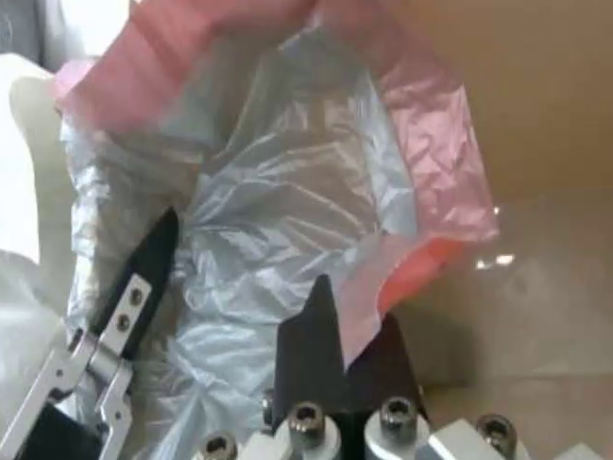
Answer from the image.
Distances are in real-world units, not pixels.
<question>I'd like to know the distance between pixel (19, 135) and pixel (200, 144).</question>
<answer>25.1 cm</answer>
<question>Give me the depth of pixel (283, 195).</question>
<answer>17.8 cm</answer>
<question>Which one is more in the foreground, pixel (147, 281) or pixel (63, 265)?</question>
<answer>Pixel (147, 281)</answer>
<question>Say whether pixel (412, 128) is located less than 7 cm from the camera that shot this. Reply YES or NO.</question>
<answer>NO</answer>
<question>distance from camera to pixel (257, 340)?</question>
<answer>17.9 cm</answer>
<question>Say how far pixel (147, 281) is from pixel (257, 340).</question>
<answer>5.6 cm</answer>
